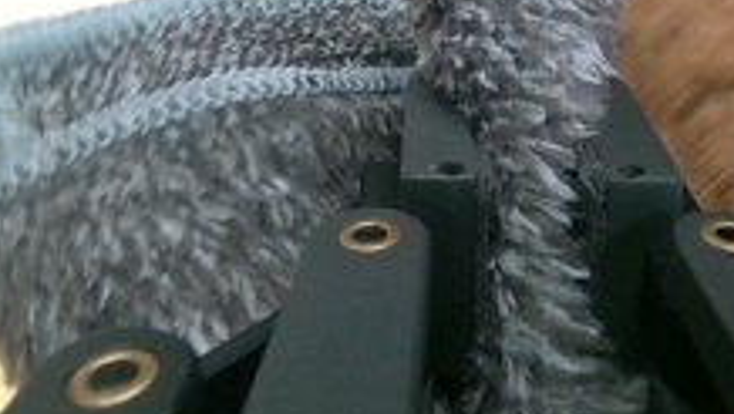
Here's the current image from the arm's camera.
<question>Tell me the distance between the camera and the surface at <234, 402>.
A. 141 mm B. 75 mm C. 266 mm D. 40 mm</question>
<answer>B</answer>
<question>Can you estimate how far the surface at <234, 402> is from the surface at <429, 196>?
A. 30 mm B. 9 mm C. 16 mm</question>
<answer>A</answer>
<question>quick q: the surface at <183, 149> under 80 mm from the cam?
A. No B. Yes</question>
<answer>A</answer>
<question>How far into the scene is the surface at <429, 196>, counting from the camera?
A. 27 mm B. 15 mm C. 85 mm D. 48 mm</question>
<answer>C</answer>
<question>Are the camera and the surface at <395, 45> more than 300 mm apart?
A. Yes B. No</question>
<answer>B</answer>
